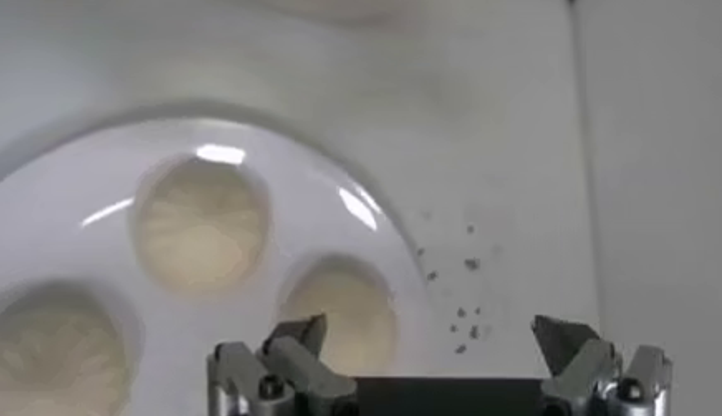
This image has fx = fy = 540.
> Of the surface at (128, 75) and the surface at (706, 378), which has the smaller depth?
The surface at (128, 75) is in front.
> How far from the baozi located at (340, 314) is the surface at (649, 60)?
It's about 366 mm.
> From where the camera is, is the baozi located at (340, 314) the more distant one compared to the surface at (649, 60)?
No
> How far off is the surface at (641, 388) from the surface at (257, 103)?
It's about 310 mm.
